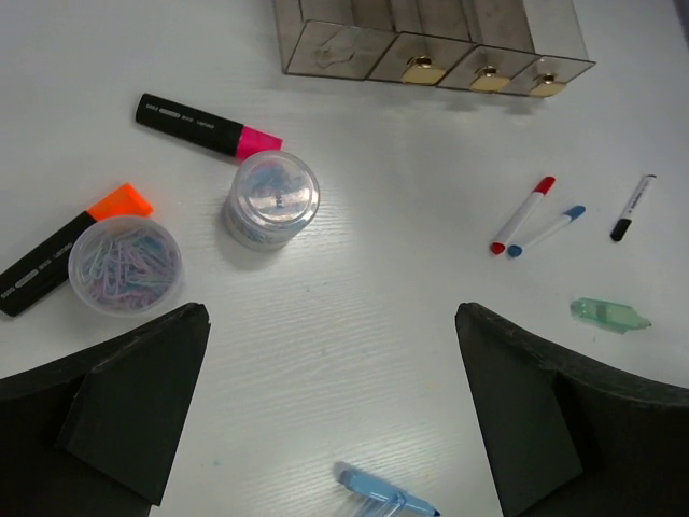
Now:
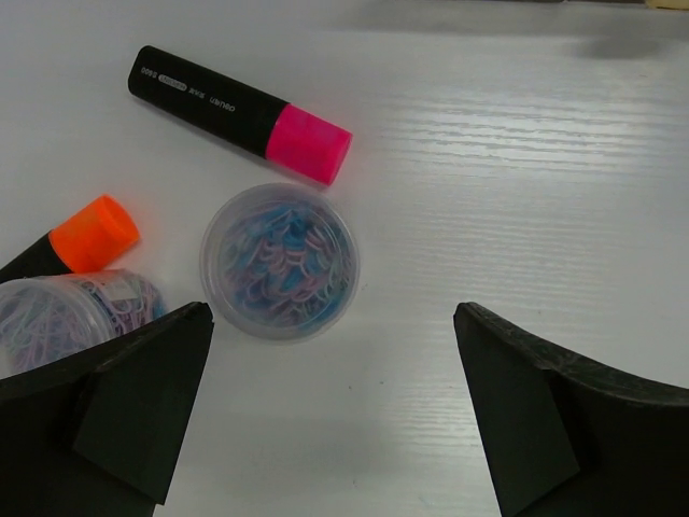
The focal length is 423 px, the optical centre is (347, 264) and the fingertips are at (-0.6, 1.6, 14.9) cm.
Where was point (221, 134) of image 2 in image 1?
[204, 144]
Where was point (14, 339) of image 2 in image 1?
[90, 273]
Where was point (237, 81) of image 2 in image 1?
[209, 113]
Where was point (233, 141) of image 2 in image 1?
[212, 148]
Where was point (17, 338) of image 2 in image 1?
[92, 272]
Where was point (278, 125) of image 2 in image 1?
[242, 136]
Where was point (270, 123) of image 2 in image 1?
[237, 135]
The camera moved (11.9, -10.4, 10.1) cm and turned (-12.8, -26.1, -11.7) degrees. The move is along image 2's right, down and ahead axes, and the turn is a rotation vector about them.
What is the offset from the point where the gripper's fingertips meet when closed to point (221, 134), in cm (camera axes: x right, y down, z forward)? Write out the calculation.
Match in image 1: (204, 144)
Lens distortion: small
Corrected for the turn = (204, 144) rotated by (12.8, 26.1, 11.7) degrees = (437, 30)
Shift in x = 437 - 221 = 216 px
Pixels from centre = 437 - 347 = 90 px
Depth = (focal length * move right - pixels from centre * move ahead) / shift = (423 * 11.9 - 90 * 10.1) / 216 = (5033.7 - 909) / 216 = 4124.7 / 216 = 19.1 cm
Right of the camera = (x - centre x) * depth / focal length = (221 - 347) * 19.1 / 423 = -5.7 cm
Down from the camera = (y - centre y) * depth / focal length = (134 - 264) * 19.1 / 423 = -5.9 cm
From the fingertips = (right, down, depth) - fingertips = (-5.7, -5.9, 19.1) - (-0.6, 1.6, 14.9) = (-5.1, -7.5, 4.2) cm
Between the fingers? no
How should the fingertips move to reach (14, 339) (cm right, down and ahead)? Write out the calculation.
Match in image 1: (90, 273)
Lens distortion: small
Corrected for the turn = (90, 273) rotated by (12.8, 26.1, 11.7) degrees = (317, 154)
Shift in x = 317 - 14 = 303 px
Pixels from centre = 317 - 347 = -30 px
Depth = (focal length * move right - pixels from centre * move ahead) / shift = (423 * 11.9 - (-30) * 10.1) / 303 = (5033.7 - (-303)) / 303 = 5336.7 / 303 = 17.6 cm
Right of the camera ~ -14.1 cm
Down from the camera ~ 3.2 cm
From the fingertips = (right, down, depth) - fingertips = (-14.1, 3.2, 17.6) - (-0.6, 1.6, 14.9) = (-13.5, 1.6, 2.7) cm
Between the fingers? no
